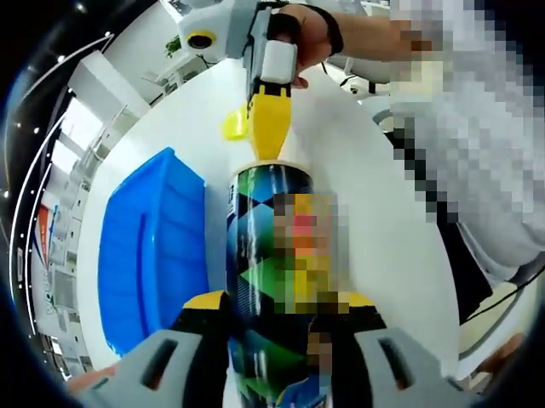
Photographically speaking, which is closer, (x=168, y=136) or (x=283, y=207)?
(x=283, y=207)

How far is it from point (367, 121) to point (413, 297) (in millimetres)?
197

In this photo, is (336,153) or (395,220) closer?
(395,220)

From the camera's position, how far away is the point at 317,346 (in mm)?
71

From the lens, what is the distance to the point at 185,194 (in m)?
0.172

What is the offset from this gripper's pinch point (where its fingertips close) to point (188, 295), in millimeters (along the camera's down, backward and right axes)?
(27, -4, -76)

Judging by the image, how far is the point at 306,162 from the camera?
18.4cm

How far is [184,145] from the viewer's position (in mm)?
281

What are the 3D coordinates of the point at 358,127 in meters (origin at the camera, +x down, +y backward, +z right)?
(-0.093, -0.182, 0.095)

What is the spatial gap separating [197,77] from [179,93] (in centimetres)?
8.7

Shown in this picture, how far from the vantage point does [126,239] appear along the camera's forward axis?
0.200 meters

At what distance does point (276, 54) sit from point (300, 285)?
12.8 cm

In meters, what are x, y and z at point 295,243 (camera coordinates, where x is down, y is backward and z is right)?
(0.019, -0.090, 0.008)

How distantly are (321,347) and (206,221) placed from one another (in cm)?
17.4

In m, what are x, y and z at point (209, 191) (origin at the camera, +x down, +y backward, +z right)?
(-0.019, -0.213, -0.087)

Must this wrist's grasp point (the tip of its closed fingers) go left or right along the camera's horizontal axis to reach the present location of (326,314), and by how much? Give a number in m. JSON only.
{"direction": "right", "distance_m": 0.028}

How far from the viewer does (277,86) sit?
9.6cm

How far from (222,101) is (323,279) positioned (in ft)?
1.172

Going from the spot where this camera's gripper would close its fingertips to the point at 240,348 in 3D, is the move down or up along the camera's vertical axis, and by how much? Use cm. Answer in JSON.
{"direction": "down", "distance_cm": 2.6}

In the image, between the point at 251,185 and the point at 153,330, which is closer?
the point at 251,185

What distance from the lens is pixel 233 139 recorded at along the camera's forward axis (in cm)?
23.7

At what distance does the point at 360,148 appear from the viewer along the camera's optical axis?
0.561 feet

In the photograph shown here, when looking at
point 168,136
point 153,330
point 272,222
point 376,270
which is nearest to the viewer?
point 272,222

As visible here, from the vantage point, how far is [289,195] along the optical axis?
100mm

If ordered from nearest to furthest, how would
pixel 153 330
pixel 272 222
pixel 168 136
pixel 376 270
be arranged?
pixel 272 222
pixel 376 270
pixel 153 330
pixel 168 136

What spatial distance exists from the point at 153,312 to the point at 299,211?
4.84 inches

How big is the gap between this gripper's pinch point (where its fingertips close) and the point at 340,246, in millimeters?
60
